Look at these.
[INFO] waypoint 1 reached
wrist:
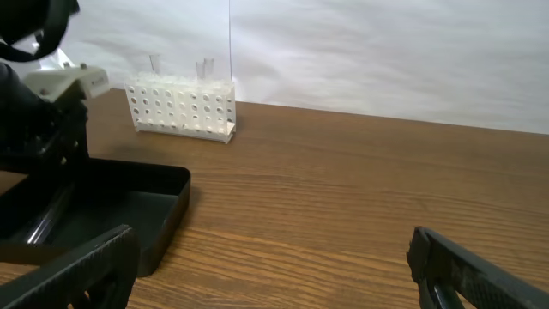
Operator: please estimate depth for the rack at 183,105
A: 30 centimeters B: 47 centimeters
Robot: B
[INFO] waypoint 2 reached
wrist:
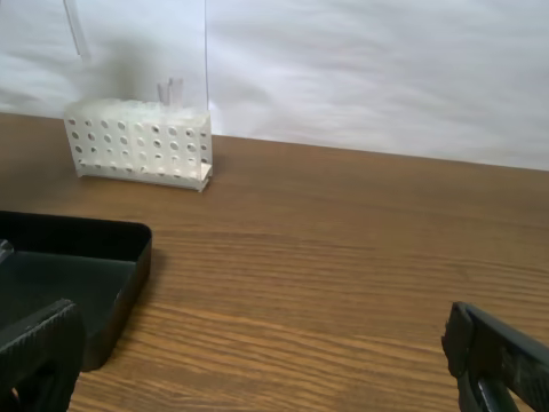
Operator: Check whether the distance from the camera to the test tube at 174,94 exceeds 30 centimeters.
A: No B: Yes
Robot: B
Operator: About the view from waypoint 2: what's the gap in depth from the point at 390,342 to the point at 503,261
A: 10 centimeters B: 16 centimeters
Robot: A
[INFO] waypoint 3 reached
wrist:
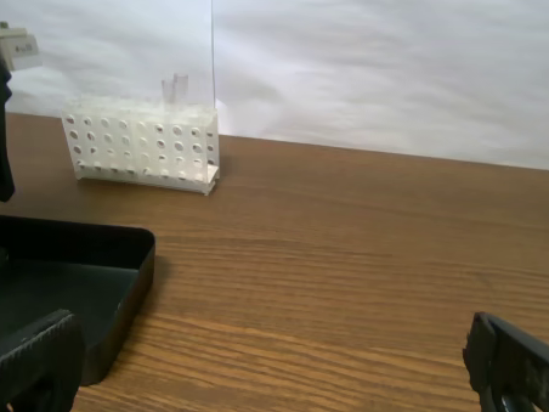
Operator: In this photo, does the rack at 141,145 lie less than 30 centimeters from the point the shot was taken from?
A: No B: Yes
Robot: A
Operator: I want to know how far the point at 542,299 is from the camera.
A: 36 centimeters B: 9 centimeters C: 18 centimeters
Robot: A
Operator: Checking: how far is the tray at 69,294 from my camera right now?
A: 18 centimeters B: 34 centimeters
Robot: B
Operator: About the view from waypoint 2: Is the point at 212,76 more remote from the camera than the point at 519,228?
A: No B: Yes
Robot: B
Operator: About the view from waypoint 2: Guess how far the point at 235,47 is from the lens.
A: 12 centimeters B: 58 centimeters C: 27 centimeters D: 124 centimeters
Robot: B
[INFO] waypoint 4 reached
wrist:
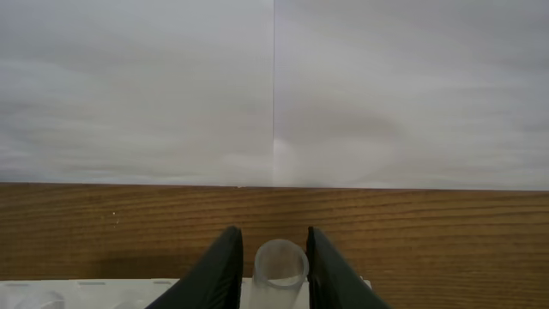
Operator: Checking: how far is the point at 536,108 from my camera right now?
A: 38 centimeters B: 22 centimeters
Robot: B
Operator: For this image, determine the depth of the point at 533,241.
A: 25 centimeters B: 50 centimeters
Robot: A
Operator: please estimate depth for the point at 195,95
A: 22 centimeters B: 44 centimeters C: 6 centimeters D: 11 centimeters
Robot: A
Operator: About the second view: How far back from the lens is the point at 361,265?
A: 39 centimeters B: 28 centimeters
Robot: A
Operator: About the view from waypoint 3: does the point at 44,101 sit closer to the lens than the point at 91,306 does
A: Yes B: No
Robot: B
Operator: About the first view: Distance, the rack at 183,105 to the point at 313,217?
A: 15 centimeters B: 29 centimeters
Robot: B
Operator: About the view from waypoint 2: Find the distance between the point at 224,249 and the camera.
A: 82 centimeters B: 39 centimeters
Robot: B
